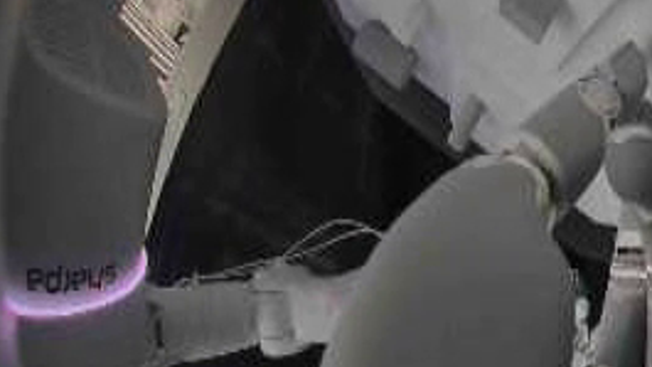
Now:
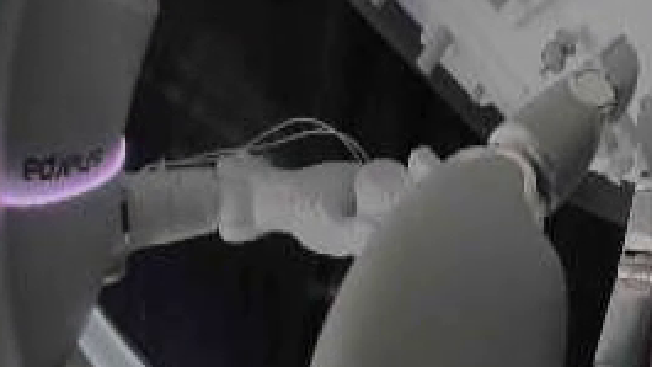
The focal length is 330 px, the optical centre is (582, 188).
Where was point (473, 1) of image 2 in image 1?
[504, 47]
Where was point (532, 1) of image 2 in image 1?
[581, 23]
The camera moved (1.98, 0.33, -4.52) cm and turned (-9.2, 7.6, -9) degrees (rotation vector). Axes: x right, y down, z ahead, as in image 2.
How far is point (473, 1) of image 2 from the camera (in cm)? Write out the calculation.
Same point in image 1: (504, 47)
Lens distortion: too large to triangulate
Depth by eye ≈ 21.4 cm
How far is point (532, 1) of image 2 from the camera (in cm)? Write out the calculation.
Same point in image 1: (581, 23)
Lens distortion: too large to triangulate
Depth by eye ≈ 16.9 cm
